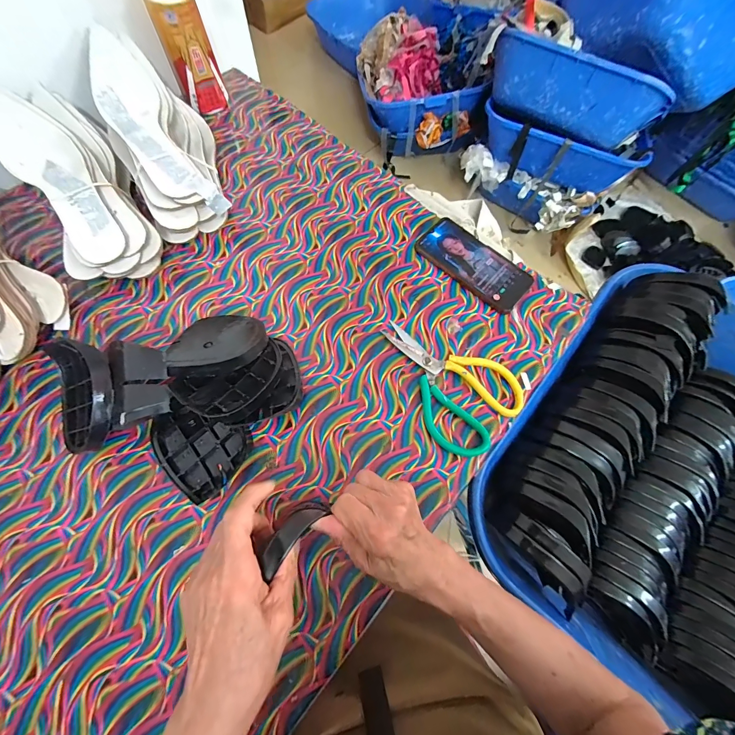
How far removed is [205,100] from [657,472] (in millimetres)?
946

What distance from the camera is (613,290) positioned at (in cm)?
53.6

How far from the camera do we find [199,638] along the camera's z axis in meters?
0.22

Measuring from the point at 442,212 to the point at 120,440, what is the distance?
52.2cm

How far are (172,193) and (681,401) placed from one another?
854 mm

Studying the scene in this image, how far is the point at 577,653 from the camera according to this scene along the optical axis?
0.30 metres

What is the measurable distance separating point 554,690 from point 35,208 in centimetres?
86.8

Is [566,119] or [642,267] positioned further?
[566,119]

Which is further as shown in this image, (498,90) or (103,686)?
(498,90)

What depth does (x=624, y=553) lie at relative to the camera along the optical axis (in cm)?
46.9

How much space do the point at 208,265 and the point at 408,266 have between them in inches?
10.93

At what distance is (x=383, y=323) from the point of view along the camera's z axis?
0.43 metres

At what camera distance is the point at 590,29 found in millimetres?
1083

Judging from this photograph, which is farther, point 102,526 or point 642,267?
point 642,267

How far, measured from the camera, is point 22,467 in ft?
1.15

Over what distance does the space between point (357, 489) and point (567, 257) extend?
4.684ft

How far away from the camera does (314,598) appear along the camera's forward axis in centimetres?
31.8

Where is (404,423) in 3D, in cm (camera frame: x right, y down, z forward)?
(4.3, 6.6, 38.5)

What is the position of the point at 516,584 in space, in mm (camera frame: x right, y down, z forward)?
(170, 248, 376)

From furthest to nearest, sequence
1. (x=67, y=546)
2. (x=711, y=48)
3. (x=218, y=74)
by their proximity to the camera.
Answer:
(x=711, y=48)
(x=218, y=74)
(x=67, y=546)

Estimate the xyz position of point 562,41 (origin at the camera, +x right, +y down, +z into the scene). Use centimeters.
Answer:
(61.6, -103.1, 104.2)

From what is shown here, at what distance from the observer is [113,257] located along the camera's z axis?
1.316 ft

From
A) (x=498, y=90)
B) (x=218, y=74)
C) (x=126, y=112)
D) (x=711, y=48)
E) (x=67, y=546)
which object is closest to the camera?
(x=67, y=546)
